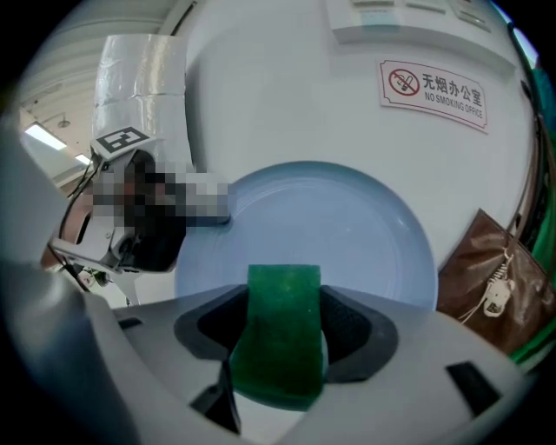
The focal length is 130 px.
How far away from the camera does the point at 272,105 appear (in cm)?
28.3

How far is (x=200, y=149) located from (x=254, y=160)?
0.363 m

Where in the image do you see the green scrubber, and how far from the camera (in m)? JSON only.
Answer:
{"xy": [283, 301], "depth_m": 0.084}

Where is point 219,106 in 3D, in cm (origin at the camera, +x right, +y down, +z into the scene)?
(-23.4, -42.7, 36.4)

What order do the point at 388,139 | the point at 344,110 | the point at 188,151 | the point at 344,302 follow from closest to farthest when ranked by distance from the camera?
the point at 344,302 < the point at 388,139 < the point at 344,110 < the point at 188,151

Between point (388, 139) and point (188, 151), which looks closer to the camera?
point (388, 139)

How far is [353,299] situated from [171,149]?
63.4 centimetres

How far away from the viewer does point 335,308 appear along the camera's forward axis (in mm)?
66

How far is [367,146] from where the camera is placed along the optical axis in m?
0.219

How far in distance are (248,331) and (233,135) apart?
19.99 inches

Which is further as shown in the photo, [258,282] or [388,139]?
[388,139]

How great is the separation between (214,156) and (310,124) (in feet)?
1.355

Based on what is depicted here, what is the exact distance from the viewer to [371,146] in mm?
216

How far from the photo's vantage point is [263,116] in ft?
1.010

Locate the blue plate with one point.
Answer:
(347, 234)

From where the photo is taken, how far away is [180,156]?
404 millimetres

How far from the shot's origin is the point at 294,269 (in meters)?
0.094

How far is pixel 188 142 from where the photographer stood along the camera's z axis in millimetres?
411

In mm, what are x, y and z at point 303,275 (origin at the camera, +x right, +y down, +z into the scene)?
(16, 40, 92)
